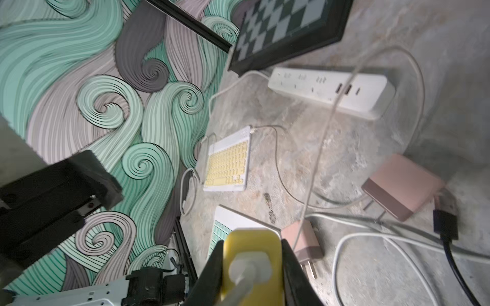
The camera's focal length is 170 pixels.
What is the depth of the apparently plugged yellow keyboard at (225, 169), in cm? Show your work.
Real span ~ 14.9 cm
Edge pixels: (224, 190), (229, 135)
Span in the image = sqrt((229 - 224)**2 + (190 - 135)**2) = 55 px
Depth = focal length * real span / span in the image = 170 * 14.9 / 55 = 46.1 cm
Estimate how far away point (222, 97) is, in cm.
64.9
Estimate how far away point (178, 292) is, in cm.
45.3
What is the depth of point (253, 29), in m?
0.455
